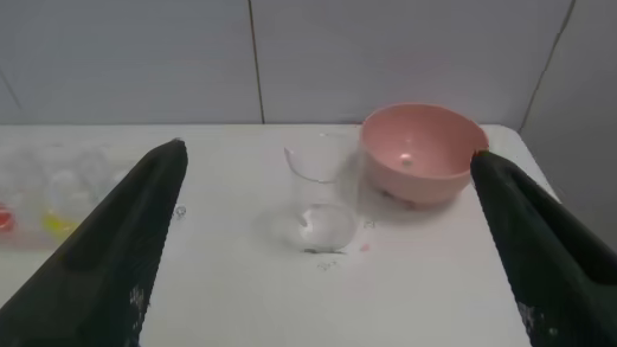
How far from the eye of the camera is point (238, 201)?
0.486 meters

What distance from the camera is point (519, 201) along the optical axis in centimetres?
9.7

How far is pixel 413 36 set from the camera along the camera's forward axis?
1.689ft

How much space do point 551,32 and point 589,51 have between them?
64 millimetres

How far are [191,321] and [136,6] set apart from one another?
404mm

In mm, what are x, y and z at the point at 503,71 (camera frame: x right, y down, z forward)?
(274, -143, 545)

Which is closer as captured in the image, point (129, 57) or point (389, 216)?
point (389, 216)

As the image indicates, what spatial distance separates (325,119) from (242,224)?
0.234m

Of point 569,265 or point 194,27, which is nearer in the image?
point 569,265

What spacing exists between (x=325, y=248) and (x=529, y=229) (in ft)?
1.132

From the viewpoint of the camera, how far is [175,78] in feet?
1.862

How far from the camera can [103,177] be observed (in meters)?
0.431

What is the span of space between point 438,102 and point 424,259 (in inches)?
10.54

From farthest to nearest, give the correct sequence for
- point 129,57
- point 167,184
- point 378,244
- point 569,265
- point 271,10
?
1. point 129,57
2. point 271,10
3. point 378,244
4. point 167,184
5. point 569,265

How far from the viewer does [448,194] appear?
1.424 ft

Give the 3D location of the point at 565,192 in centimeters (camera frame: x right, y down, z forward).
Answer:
(45.6, 3.4, 69.1)

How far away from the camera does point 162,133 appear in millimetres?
603

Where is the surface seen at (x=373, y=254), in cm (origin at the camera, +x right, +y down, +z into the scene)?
(7.1, 8.8, 42.2)

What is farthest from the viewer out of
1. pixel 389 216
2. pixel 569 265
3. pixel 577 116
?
pixel 577 116

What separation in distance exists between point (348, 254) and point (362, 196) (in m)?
0.092

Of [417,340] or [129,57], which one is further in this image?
[129,57]

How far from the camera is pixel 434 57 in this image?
53.4cm

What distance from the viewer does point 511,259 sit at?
0.325 feet
